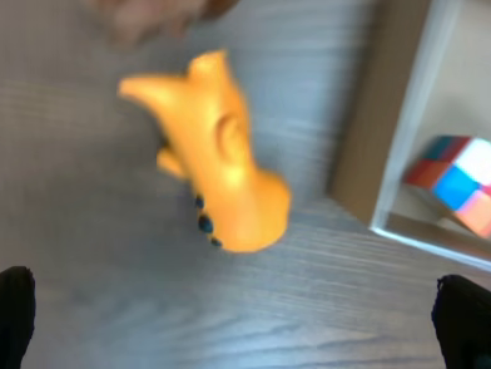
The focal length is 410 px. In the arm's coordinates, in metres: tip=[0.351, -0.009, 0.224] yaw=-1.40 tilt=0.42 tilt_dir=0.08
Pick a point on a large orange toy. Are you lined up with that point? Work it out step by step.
Large orange toy: at (193, 101)
Spot straight below the gripper: (226, 186)
Offset right in the image ~ -0.021 m
Offset up in the image ~ 0.054 m
Image right, in the arm's axes = (cos(yaw), sin(yaw)) = (cos(-1.40), sin(-1.40)) = (0.170, -0.985)
Image up, in the arm's axes = (-sin(yaw), cos(yaw)) = (0.985, 0.170)
Move = offset right * image right + offset up * image up = -0.021 * (0.170, -0.985) + 0.054 * (0.985, 0.170) = (0.050, 0.030) m
New position = tip + move = (0.351, -0.009) + (0.050, 0.030) = (0.401, 0.021) m
Length of the move = sqrt(0.050**2 + 0.030**2) = 0.058 m
Lined up (within 0.02 m)? 0.058 >= 0.02, so no
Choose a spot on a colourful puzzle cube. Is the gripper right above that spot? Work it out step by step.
Colourful puzzle cube: at (464, 173)
Spot straight below the gripper: (226, 186)
Offset right in the image ~ 0.163 m
Offset up in the image ~ 0.007 m
Image right, in the arm's axes = (cos(yaw), sin(yaw)) = (cos(-1.40), sin(-1.40)) = (0.170, -0.985)
Image up, in the arm's axes = (-sin(yaw), cos(yaw)) = (0.985, 0.170)
Move = offset right * image right + offset up * image up = 0.163 * (0.170, -0.985) + 0.007 * (0.985, 0.170) = (0.035, -0.159) m
New position = tip + move = (0.351, -0.009) + (0.035, -0.159) = (0.386, -0.168) m
Length of the move = sqrt(0.035**2 + (-0.159)**2) = 0.163 m
Lined up (within 0.02 m)? 0.163 >= 0.02, so no
